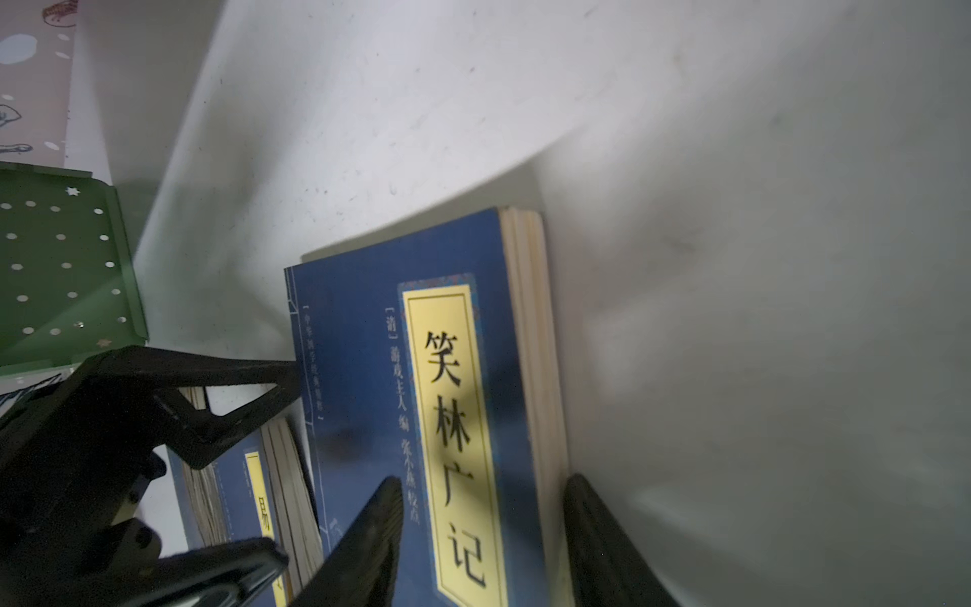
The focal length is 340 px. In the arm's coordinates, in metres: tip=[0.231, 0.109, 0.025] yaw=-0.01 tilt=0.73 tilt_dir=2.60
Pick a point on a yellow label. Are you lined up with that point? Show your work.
Yellow label: pixel (456, 447)
Going straight down, the gripper lands at: (479, 492)
Gap right in the picture ≈ -0.006 m
Gap up in the picture ≈ 0.011 m
Picture right, in the arm's axes = (cos(yaw), sin(yaw)) = (cos(-0.01), sin(-0.01)) = (1.000, -0.010)
Picture up, in the arm's axes = (-sin(yaw), cos(yaw)) = (0.010, 1.000)
Move = gap right × picture right + gap up × picture up = -0.006 × (1.000, -0.010) + 0.011 × (0.010, 1.000) = (-0.006, 0.011) m
Target = tip + move = (0.231, 0.109) + (-0.006, 0.011) = (0.225, 0.120) m
Distance to move = √((-0.006)² + 0.011²) = 0.013 m
Lined up (within 0.02 m)? 0.013 < 0.02, so yes
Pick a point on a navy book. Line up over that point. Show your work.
Navy book: pixel (423, 317)
Going straight down, the gripper lands at: (479, 492)
Gap right in the picture ≈ -0.018 m
Gap up in the picture ≈ 0.045 m
Picture right, in the arm's axes = (cos(yaw), sin(yaw)) = (cos(-0.01), sin(-0.01)) = (1.000, -0.010)
Picture up, in the arm's axes = (-sin(yaw), cos(yaw)) = (0.010, 1.000)
Move = gap right × picture right + gap up × picture up = -0.018 × (1.000, -0.010) + 0.045 × (0.010, 1.000) = (-0.018, 0.045) m
Target = tip + move = (0.231, 0.109) + (-0.018, 0.045) = (0.213, 0.154) m
Distance to move = √((-0.018)² + 0.045²) = 0.048 m
Already lined up (within 0.02 m)? 0.048 ≥ 0.02, so no
